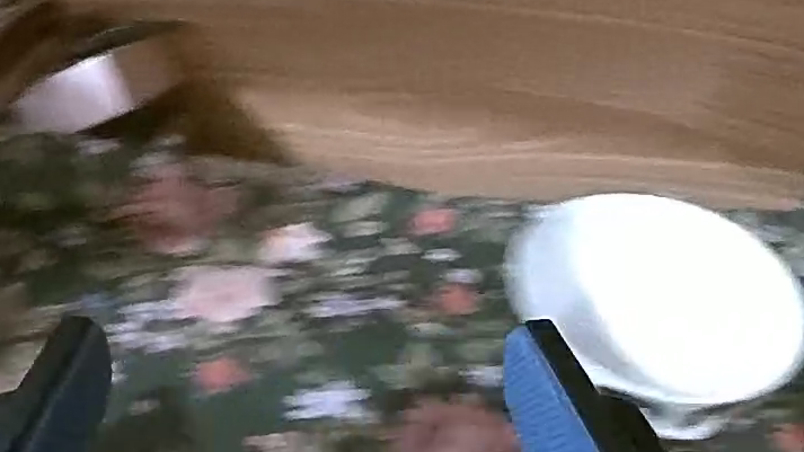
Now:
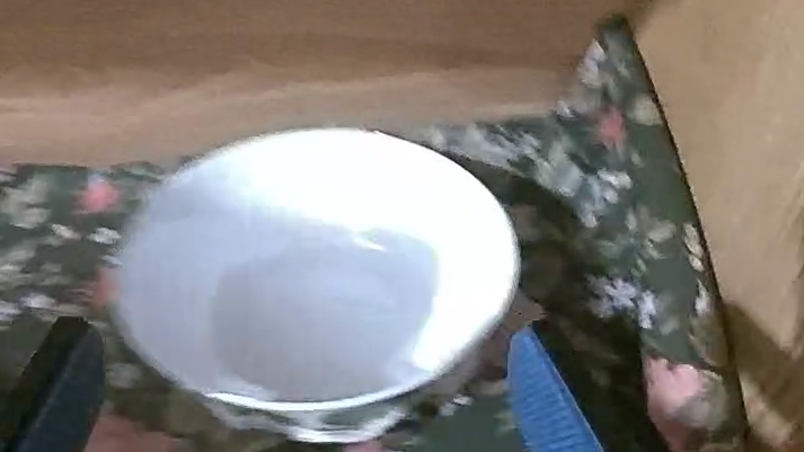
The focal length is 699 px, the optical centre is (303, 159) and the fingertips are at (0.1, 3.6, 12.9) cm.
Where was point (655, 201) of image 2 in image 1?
out of view
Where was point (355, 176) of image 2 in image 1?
[674, 238]
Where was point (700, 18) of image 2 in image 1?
out of view
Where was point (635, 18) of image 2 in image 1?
out of view
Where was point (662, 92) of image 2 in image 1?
out of view
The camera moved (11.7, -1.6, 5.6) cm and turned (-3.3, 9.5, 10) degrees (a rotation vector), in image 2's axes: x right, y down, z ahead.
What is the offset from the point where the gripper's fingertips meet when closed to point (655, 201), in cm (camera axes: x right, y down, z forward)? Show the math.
Same point in image 1: out of view, so can't triangulate
Depth by eye: about 23.6 cm
Right of the camera: about 13.1 cm
Down from the camera: about 1.5 cm
Offset = (right, down, depth) - fingertips = (13.1, 1.5, 23.6) - (0.1, 3.6, 12.9) = (13.0, -2.1, 10.7) cm
Would the fingertips close on that exact spot? no
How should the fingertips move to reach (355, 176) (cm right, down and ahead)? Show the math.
Same point in image 1: (674, 238)
Lens distortion: too large to triangulate
Depth by eye: about 29.4 cm
Right of the camera = (x - centre x) * depth / focal length = (355 - 303) * 29.4 / 699 = 2.2 cm
Down from the camera = (y - centre y) * depth / focal length = (176 - 159) * 29.4 / 699 = 0.7 cm
Offset = (right, down, depth) - fingertips = (2.2, 0.7, 29.4) - (0.1, 3.6, 12.9) = (2.1, -2.9, 16.5) cm
Would the fingertips close on that exact spot? no
